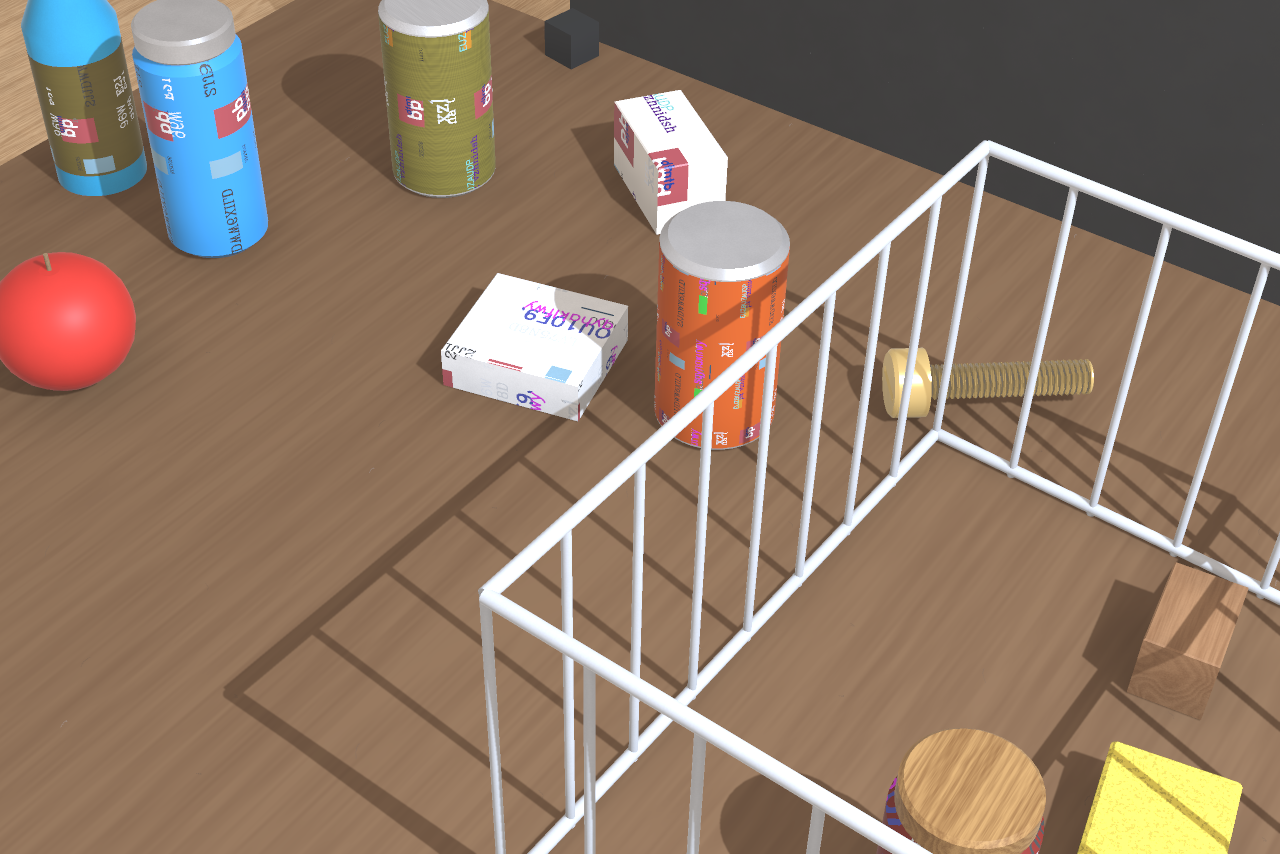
What's the as-the-crow-flies distance from the box @ 667,155 to the jar @ 200,126? -> 27.5cm
How far is the box @ 667,155 from where the picture was taken? -> 107.5cm
Is the jar @ 200,126 nearer to the point the photo was taken from than the surface at 345,124? -> Yes
Tell which is farther away: the surface at 1037,739 or the surface at 617,355. -> The surface at 617,355
